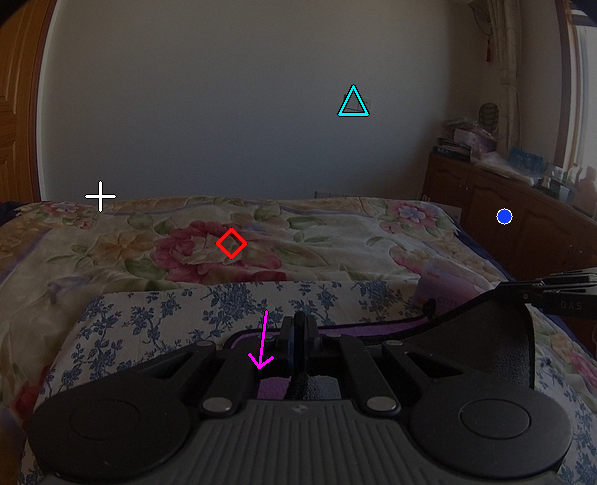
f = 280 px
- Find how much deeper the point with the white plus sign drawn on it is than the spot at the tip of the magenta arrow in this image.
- Relative to the camera, the point with the white plus sign drawn on it is deeper than the spot at the tip of the magenta arrow by 117.0 cm.
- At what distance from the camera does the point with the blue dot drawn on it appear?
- The distance from the camera to the point with the blue dot drawn on it is 108.3 cm.
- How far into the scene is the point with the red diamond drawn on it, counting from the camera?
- The camera sees the point with the red diamond drawn on it at a depth of 56.9 cm.
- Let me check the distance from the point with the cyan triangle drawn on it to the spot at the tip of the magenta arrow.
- The distance from the point with the cyan triangle drawn on it to the spot at the tip of the magenta arrow is 160.6 cm.
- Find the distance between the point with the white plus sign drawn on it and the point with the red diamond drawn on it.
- Taking depth into account, the point with the white plus sign drawn on it and the point with the red diamond drawn on it are 126.5 cm apart.
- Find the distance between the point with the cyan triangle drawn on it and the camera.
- The range from the camera to the point with the cyan triangle drawn on it is 136.3 cm.
